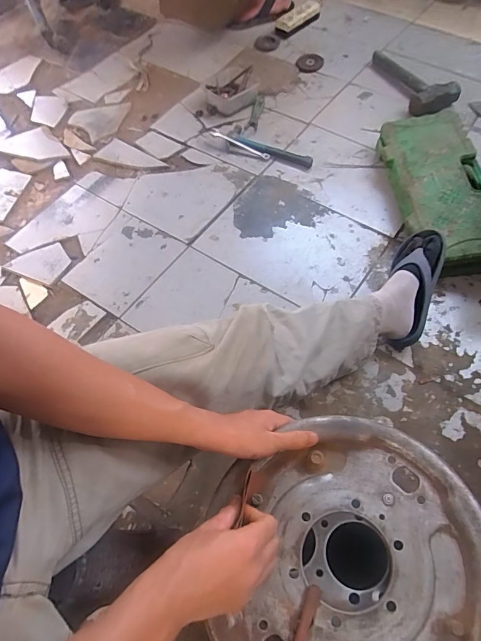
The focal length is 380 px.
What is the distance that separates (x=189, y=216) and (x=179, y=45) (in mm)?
851

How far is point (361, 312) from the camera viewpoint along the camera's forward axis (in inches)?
26.51

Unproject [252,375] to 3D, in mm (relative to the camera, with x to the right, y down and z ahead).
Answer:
(16, 73, 486)

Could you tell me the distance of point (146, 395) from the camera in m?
0.364

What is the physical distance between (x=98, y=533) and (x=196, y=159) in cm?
105.0

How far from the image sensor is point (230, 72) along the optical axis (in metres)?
1.297

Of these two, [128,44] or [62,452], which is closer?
[62,452]

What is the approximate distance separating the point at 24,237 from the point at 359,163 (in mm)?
912

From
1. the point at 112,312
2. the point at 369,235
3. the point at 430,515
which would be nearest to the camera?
the point at 430,515

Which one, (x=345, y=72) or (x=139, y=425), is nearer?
(x=139, y=425)

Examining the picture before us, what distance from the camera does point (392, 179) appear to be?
3.354 ft

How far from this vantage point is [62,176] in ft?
3.723

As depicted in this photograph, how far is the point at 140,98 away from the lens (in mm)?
1347

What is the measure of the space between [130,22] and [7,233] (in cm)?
106.0

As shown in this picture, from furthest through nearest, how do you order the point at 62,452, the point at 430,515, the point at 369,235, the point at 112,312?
1. the point at 369,235
2. the point at 112,312
3. the point at 430,515
4. the point at 62,452

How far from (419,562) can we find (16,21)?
78.40 inches

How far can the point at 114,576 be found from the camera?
0.391 metres

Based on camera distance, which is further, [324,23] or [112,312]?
[324,23]

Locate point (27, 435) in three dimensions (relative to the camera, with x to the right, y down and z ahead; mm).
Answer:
(-189, 105, 335)

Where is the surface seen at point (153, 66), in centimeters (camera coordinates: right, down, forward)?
(-29.8, -86.1, 143.9)

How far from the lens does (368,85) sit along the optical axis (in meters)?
1.288

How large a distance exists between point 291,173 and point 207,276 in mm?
415

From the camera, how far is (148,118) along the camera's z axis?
128.5 centimetres
